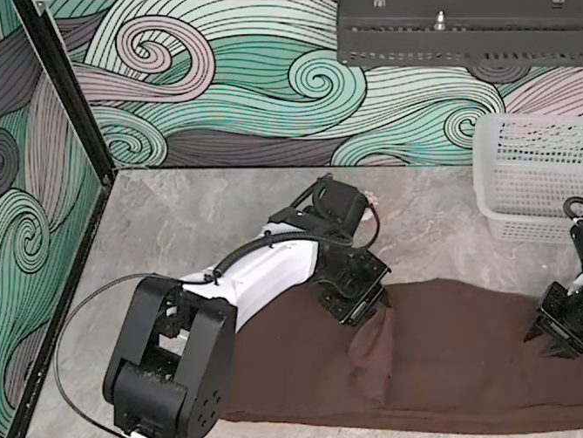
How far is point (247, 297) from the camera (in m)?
0.600
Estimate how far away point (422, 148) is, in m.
1.250
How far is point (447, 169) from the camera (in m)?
1.261
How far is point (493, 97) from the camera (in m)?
1.188
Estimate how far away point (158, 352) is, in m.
0.561
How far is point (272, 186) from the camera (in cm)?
122.2
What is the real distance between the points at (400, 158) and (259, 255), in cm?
67.9
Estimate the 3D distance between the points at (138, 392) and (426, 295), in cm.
58.4
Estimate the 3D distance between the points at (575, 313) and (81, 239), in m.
0.898
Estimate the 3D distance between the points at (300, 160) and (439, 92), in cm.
31.4
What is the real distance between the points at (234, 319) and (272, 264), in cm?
10.6
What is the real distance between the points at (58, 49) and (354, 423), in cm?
78.2
